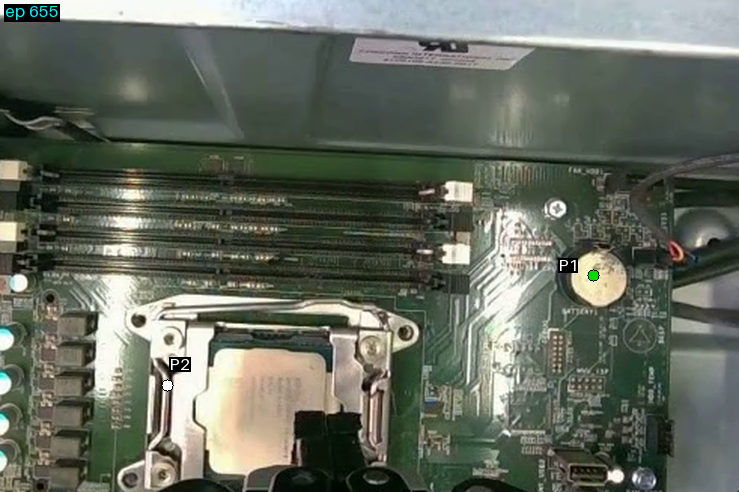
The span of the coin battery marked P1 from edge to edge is 23 mm.
